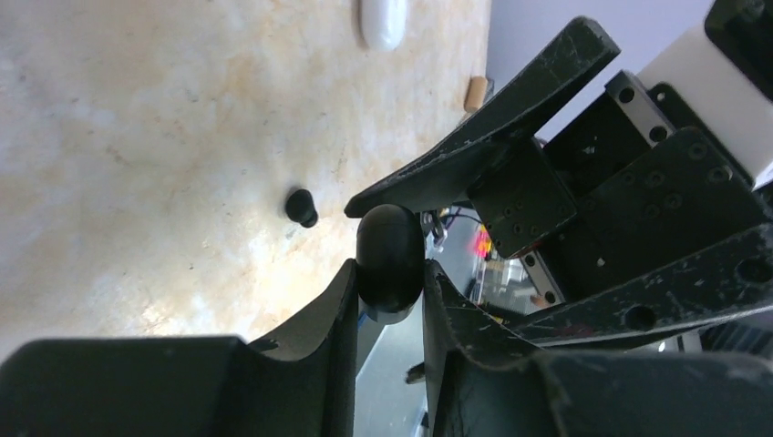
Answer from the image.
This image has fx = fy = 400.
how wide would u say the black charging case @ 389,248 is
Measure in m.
0.023 m
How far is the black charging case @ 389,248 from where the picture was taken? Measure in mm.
127 mm from the camera.
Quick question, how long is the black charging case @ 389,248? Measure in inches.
That's around 1.7 in.
